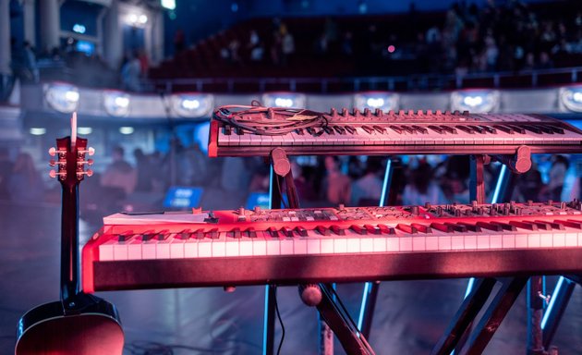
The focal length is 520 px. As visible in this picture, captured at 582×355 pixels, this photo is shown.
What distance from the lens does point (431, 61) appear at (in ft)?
42.6

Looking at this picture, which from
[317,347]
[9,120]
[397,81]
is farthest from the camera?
[397,81]

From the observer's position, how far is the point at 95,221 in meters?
7.23

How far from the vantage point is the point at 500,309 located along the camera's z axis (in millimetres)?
1928

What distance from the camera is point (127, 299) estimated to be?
13.2 ft

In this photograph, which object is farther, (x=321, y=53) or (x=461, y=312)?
(x=321, y=53)

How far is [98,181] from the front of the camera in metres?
8.95

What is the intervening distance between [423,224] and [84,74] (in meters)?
12.2

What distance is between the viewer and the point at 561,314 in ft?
8.67

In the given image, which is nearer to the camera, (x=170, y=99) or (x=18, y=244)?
(x=18, y=244)

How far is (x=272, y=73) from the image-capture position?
1459 cm

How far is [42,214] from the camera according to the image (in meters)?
8.17

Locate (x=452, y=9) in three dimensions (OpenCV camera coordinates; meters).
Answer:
(4.32, -4.50, 13.97)

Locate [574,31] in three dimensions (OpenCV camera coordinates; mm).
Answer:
(6873, -3532, 12648)

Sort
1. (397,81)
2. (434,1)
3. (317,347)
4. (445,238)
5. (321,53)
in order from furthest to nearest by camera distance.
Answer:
(434,1), (321,53), (397,81), (317,347), (445,238)

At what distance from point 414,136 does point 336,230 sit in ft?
1.88

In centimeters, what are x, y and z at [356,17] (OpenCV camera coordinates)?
(242, -596, 1939)

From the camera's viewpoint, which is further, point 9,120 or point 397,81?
point 397,81

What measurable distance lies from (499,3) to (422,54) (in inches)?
239

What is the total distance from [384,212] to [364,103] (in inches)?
419

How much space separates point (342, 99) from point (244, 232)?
38.3ft

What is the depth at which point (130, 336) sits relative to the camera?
3213mm

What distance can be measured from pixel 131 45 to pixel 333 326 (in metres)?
17.3
